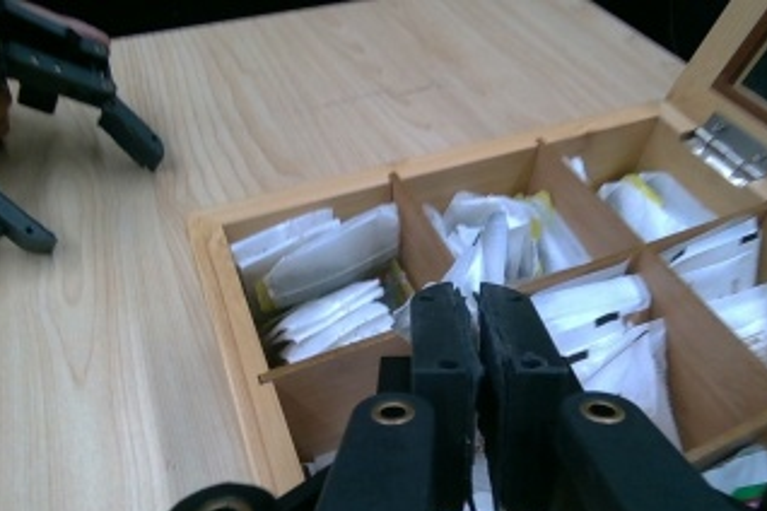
Which of the image's two halves, left or right, should you print if you want the hinge in the print?
right
If this photo were cut into a left photo and a right photo, which one, left or right, would the hinge mostly fit into?
right
